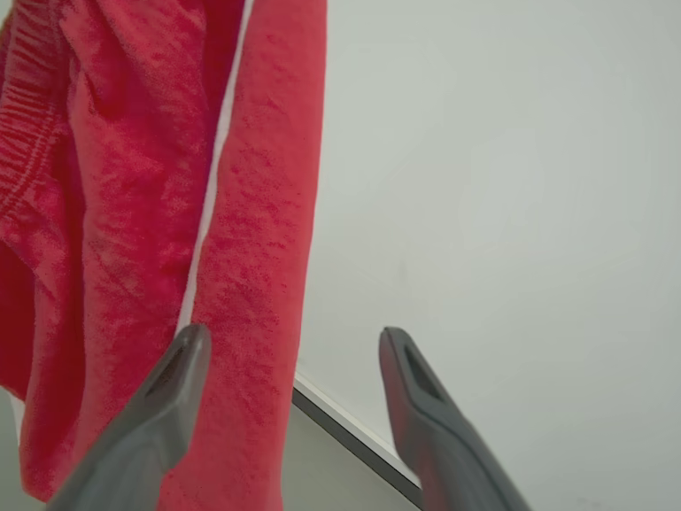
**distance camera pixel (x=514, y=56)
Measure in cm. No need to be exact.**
57 cm

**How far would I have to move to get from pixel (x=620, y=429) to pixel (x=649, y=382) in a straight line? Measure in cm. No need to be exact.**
7 cm

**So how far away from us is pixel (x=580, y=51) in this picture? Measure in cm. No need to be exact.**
53 cm

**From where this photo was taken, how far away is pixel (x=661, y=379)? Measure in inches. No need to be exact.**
20 in

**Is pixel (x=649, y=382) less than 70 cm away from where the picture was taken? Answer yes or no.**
yes

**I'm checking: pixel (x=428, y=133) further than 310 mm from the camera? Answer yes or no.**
yes

